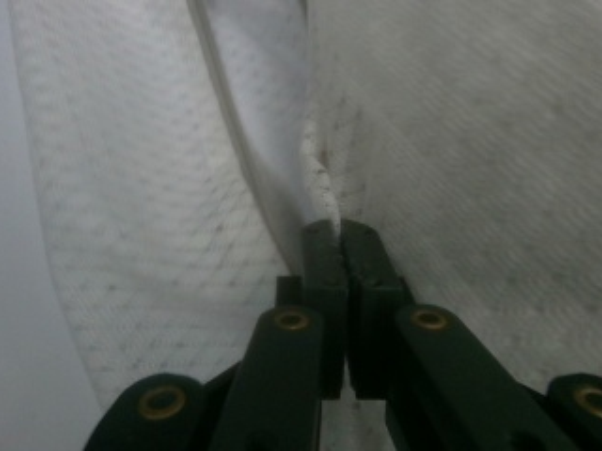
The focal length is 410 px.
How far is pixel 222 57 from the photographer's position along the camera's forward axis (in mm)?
155

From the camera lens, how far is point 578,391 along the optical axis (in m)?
0.06

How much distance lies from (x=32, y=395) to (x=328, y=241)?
105 millimetres

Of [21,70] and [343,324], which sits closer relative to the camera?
[343,324]

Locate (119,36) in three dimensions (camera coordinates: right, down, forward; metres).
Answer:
(-0.064, -0.066, 0.142)

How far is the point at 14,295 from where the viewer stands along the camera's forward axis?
0.13 metres

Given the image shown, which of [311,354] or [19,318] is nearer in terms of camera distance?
[311,354]

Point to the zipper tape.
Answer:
[232, 115]

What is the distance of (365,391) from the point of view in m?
0.08

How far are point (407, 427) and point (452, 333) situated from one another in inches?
0.68

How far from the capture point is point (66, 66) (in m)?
0.13

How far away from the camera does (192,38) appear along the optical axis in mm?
155

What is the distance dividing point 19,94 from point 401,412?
15.9 centimetres

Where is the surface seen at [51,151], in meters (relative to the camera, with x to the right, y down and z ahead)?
(-0.075, -0.022, 0.121)

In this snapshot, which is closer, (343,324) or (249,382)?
(249,382)

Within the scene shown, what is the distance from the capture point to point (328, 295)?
79 mm

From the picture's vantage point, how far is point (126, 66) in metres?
0.14

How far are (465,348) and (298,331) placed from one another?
26mm
